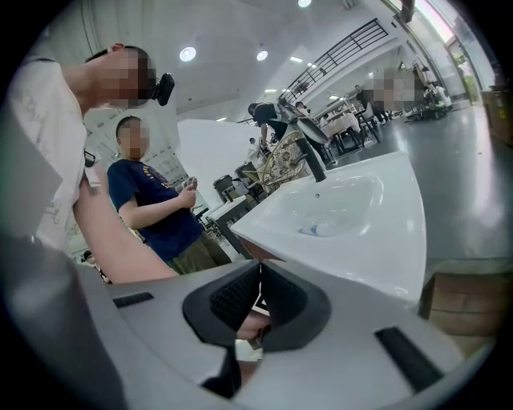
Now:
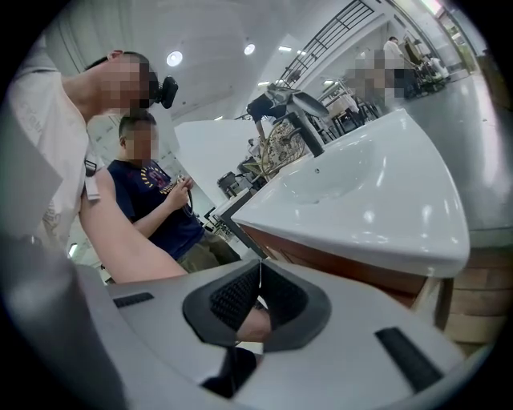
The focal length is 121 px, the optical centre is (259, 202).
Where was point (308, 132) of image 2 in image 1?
[313, 158]
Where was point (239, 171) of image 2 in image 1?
[236, 175]
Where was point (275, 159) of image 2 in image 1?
[276, 173]
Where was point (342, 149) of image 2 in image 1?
[343, 180]
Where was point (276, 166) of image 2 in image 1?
[276, 180]
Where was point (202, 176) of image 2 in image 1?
[199, 175]
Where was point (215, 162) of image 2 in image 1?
[213, 162]
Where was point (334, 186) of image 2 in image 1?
[332, 213]
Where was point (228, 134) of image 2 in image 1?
[230, 136]
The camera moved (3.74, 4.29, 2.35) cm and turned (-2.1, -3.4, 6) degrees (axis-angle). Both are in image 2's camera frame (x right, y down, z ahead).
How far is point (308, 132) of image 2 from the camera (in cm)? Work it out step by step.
Same point in image 1: (313, 158)
Lens distortion: too large to triangulate
Depth by eye ≈ 35.4 cm
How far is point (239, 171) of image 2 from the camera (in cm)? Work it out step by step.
Same point in image 1: (236, 175)
Lens distortion: small
Without the rotation = (236, 175) rotated by (2.1, 3.4, -6) degrees = (240, 173)
Disparity in y = 173 - 171 = 2 px, too small to triangulate
Depth by eye ≈ 366.4 cm
